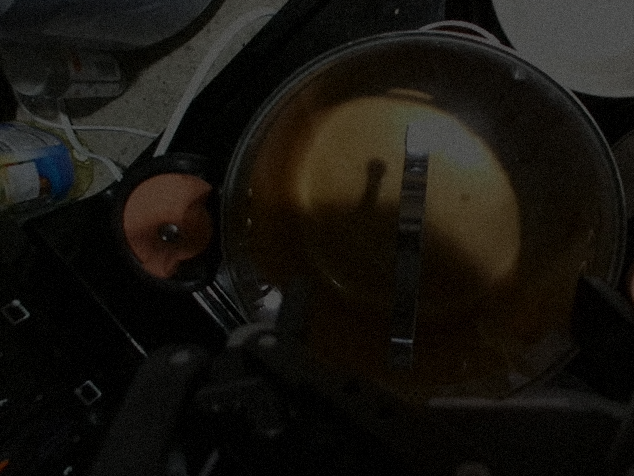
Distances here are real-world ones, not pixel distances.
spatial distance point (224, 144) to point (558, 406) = 0.40 m
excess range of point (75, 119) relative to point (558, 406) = 0.46 m
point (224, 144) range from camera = 0.45 m
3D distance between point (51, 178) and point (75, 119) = 0.08 m
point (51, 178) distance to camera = 0.51 m
